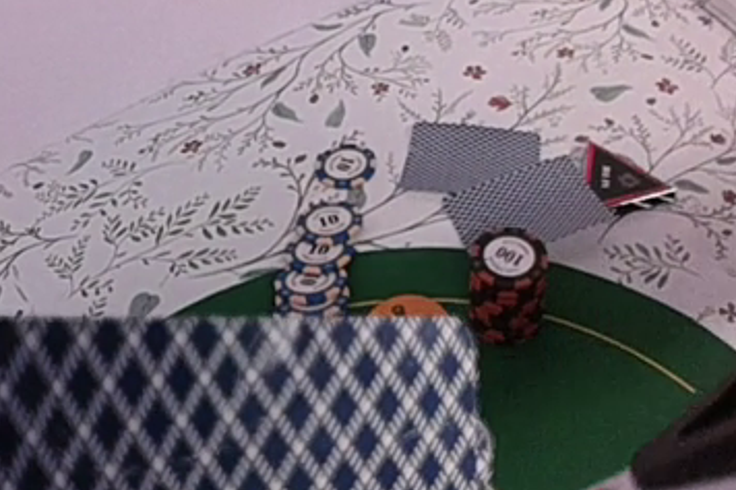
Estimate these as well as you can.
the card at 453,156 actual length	81 mm
